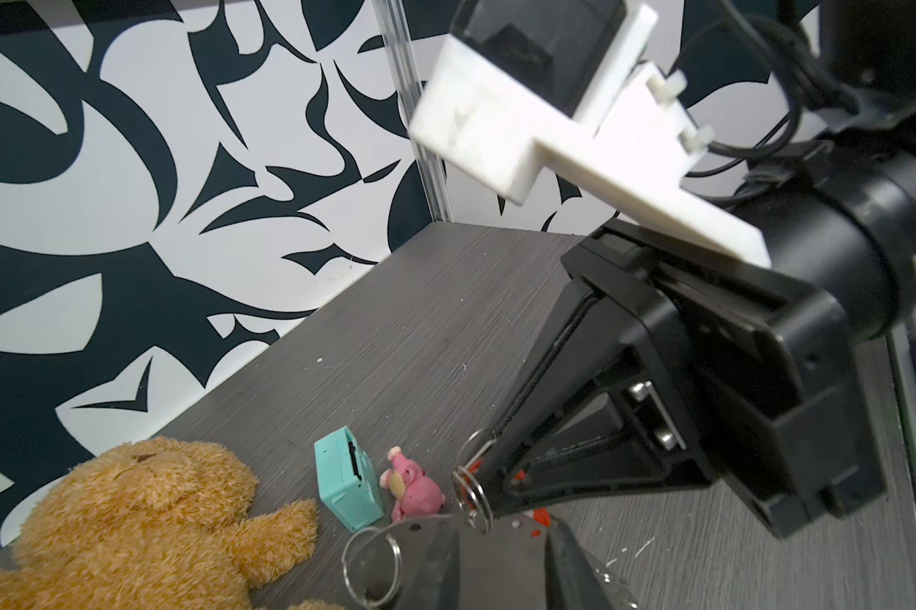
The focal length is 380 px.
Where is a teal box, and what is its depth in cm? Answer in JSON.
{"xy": [349, 488], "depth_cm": 30.1}
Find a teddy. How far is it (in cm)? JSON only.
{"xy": [142, 555], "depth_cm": 25.9}
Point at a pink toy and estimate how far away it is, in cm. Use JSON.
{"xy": [418, 495], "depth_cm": 31.1}
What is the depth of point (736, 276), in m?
0.091
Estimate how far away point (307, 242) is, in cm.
63.8
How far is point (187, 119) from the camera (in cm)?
48.1
